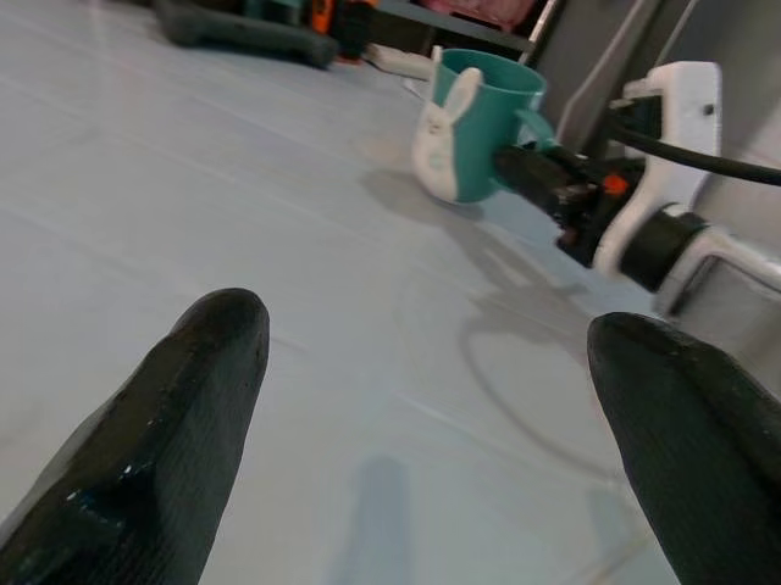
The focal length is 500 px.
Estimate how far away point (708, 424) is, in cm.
6.6
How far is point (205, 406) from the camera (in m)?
0.068
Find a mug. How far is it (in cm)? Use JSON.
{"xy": [475, 122], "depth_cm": 33.4}
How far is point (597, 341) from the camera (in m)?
0.098
